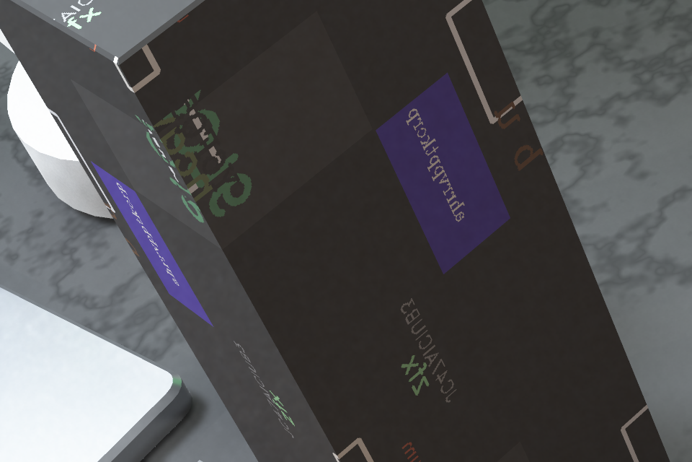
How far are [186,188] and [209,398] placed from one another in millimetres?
229

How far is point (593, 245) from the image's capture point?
60.6cm

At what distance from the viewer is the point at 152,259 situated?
46.6 cm

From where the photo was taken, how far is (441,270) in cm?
44.4

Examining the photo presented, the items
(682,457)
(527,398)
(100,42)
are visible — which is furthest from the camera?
(682,457)

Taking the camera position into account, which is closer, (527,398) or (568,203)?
(527,398)

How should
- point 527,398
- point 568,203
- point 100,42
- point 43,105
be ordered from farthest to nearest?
point 43,105, point 568,203, point 527,398, point 100,42

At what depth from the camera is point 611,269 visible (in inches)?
23.43

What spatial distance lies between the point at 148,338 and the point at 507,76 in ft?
0.812

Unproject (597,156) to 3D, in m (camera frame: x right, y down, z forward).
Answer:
(0.079, -0.023, 0.636)

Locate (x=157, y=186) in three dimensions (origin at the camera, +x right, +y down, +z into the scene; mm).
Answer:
(-39, -9, 416)

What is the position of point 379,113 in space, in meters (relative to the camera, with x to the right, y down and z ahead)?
(0.007, -0.024, 0.418)

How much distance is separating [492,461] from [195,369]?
0.177m

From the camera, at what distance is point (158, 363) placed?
641 mm

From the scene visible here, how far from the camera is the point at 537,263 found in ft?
1.509

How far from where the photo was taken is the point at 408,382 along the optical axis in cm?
45.0

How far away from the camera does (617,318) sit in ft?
1.900

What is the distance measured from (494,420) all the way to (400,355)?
0.122 ft

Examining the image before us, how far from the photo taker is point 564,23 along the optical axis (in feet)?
2.279

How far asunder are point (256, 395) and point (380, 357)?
0.042m

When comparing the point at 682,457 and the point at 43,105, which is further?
the point at 43,105

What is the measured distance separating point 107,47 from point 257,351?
3.46 inches

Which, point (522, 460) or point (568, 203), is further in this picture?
point (568, 203)
